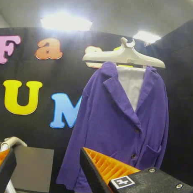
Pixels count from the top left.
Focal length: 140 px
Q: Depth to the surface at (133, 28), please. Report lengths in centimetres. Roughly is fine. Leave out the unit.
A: 325
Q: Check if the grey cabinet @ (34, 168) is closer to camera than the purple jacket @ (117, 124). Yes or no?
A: yes
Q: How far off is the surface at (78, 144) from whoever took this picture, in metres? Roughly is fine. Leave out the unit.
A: 0.47
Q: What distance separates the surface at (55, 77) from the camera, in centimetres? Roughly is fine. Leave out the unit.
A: 105
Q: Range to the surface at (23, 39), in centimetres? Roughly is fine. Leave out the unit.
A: 99
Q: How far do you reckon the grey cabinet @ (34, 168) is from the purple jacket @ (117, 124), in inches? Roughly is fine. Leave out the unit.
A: 13
